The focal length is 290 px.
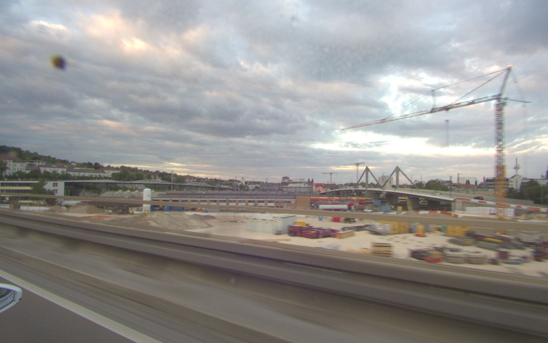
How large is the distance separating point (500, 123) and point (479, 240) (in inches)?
1087

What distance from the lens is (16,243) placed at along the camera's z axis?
6008mm

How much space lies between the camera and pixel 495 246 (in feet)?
134

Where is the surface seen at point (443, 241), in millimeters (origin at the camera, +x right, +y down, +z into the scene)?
(28277, 11305, 47341)

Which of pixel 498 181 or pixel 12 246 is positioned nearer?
pixel 12 246

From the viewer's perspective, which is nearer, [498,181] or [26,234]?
[26,234]

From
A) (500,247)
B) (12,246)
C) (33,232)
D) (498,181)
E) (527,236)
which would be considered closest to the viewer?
(12,246)

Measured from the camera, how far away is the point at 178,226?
63088 mm

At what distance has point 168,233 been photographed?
5500cm

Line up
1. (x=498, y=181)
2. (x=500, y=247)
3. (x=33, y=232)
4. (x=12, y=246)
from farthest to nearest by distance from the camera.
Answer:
(x=498, y=181), (x=500, y=247), (x=33, y=232), (x=12, y=246)

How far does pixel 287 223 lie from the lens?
62.7 meters

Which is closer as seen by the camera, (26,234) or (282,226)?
(26,234)

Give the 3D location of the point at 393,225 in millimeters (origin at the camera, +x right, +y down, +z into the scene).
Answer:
(22796, 9860, 54392)

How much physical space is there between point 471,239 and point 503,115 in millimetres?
31453

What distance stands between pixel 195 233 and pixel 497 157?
6444 centimetres

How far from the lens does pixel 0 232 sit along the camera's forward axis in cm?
727

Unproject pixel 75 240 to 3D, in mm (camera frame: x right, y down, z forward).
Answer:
(-3897, 1296, 5599)

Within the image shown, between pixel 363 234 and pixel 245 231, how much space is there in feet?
85.3

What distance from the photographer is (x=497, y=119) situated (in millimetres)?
60005

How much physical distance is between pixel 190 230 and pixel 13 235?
56531 mm

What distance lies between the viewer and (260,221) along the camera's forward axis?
2522 inches

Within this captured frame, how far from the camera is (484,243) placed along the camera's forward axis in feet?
140

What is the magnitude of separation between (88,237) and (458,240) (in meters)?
52.2
